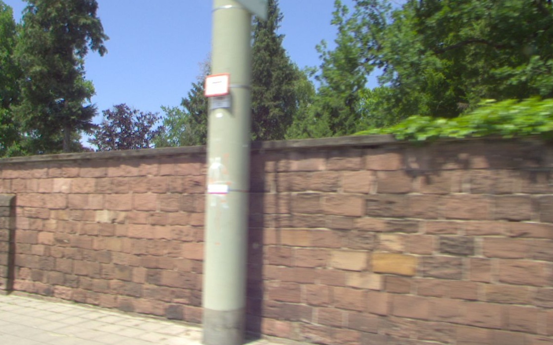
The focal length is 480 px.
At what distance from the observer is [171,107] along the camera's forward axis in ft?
225

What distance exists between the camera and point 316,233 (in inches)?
184

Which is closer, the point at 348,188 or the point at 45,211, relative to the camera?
the point at 348,188

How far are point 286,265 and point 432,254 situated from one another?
1.35 m

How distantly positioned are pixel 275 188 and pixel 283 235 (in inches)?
18.2

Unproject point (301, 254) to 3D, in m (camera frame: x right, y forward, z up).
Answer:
(0.24, 4.74, -0.77)

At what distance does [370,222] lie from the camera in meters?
4.49

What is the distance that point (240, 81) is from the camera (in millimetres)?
4643

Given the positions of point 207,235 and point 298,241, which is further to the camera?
point 207,235

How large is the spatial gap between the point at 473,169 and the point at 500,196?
286mm

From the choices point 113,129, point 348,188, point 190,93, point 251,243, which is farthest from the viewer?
point 113,129

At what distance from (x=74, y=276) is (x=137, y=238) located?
1.23 metres

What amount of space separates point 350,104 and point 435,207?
1787 cm

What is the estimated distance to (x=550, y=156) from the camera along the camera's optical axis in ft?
12.9

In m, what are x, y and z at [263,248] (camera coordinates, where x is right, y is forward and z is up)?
(-0.14, 4.93, -0.75)

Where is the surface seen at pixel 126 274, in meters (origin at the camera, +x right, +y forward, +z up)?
(-1.84, 5.70, -1.20)

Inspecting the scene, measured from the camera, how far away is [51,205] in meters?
6.44

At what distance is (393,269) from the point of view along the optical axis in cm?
434

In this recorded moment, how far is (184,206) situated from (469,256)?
2920 mm

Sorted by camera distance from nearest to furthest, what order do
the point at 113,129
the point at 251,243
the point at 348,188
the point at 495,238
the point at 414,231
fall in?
the point at 495,238 < the point at 414,231 < the point at 348,188 < the point at 251,243 < the point at 113,129

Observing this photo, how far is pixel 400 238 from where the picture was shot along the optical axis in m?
4.34

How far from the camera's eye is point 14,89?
33.2 m

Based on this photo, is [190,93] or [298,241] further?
[190,93]
